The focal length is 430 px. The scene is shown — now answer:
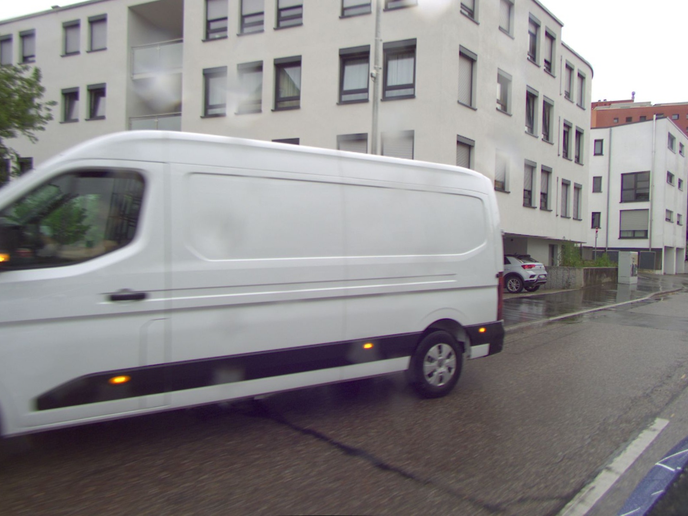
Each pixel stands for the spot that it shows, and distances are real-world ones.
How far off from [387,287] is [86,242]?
104 inches

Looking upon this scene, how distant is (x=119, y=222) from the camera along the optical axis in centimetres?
305

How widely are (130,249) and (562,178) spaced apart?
2172 centimetres

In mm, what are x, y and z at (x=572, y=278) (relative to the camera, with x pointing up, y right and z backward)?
(-866, 10070, -19279)

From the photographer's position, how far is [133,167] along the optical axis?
3.13 meters

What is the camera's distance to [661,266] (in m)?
31.5

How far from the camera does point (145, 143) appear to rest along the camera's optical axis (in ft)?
10.5

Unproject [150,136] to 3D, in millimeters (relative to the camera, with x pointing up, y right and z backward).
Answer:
(901, -1485, -3213)

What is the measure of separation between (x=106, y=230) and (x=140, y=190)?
0.38 meters

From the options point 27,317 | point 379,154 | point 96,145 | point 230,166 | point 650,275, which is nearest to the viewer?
point 27,317

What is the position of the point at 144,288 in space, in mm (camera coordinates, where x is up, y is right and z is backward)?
(-219, -1472, -3087)

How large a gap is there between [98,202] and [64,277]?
1.83 feet

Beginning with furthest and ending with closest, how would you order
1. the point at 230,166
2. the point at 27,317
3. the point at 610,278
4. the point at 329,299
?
1. the point at 610,278
2. the point at 329,299
3. the point at 230,166
4. the point at 27,317

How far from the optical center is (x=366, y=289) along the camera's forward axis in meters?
4.05

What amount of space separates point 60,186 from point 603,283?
2226 centimetres

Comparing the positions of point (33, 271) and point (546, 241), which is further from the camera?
point (546, 241)

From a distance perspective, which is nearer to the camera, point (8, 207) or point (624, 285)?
point (8, 207)

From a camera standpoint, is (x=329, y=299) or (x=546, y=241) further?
(x=546, y=241)

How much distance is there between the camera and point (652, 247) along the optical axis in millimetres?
33261

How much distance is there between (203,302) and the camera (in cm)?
330

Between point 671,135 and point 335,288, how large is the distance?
39.0m

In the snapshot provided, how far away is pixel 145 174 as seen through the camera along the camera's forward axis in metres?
3.18

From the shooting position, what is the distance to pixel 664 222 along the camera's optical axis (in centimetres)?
3270
